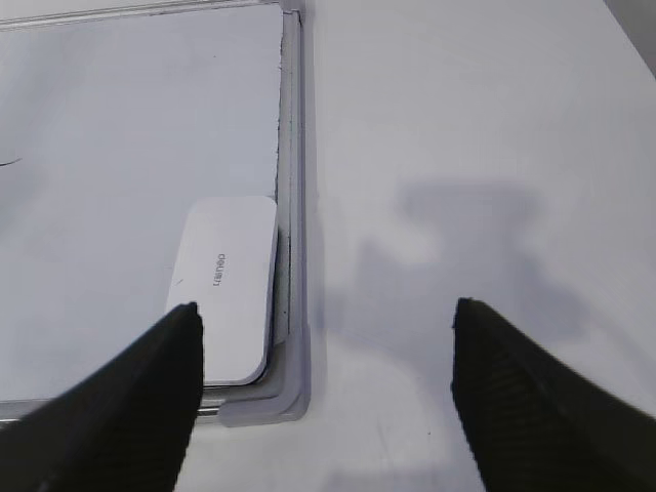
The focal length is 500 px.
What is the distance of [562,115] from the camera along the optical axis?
16.48 inches

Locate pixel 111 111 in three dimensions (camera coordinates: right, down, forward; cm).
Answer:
(-19.5, -10.3, 45.0)

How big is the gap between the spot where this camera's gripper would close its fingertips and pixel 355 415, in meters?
0.187

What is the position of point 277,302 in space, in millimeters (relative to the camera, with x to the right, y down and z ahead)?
(-33, 48, 316)

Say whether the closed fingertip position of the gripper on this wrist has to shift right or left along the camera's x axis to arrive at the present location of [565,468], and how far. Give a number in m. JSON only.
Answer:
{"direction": "right", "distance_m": 0.034}

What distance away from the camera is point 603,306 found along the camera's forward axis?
320 millimetres

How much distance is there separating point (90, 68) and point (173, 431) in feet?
1.572

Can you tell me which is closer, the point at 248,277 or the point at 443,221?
the point at 248,277

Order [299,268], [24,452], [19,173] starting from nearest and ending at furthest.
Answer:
[24,452] → [299,268] → [19,173]

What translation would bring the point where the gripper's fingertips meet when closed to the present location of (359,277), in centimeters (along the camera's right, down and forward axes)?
(2.0, 0.8, 21.5)

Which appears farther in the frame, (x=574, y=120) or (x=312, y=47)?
(x=312, y=47)

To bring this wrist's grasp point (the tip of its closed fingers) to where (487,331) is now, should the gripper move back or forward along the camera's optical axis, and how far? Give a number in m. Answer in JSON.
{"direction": "back", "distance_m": 0.021}

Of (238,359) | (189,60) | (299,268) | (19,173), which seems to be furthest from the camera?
(189,60)

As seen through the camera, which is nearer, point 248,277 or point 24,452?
point 24,452

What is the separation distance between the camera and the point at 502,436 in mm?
93

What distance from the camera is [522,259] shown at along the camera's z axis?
34.1cm

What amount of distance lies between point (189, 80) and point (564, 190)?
0.336m

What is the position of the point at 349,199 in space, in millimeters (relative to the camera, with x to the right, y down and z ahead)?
(14, -21, 375)

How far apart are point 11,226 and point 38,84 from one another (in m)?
0.172

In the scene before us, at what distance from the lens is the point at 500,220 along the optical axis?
36.0 cm

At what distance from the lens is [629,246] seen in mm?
343

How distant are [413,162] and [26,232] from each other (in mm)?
295

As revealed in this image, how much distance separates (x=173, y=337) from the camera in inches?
3.87

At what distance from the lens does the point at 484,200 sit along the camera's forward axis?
0.371 metres

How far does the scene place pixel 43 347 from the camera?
1.037ft

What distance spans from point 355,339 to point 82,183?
0.250 metres

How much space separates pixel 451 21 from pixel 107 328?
41.8cm
